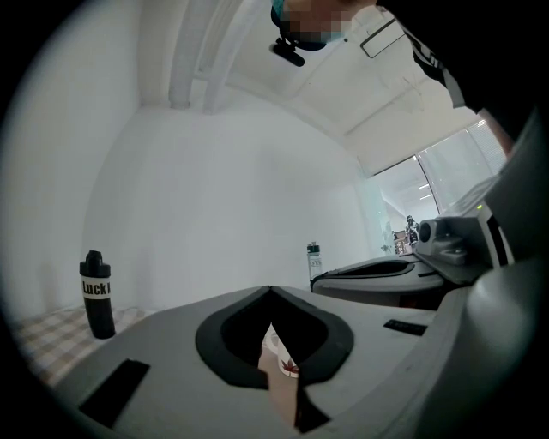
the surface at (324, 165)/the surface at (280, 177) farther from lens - The surface at (324, 165).
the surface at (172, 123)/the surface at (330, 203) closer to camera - The surface at (172, 123).
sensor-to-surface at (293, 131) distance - 42.6 in.
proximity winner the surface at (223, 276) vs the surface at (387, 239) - The surface at (223, 276).
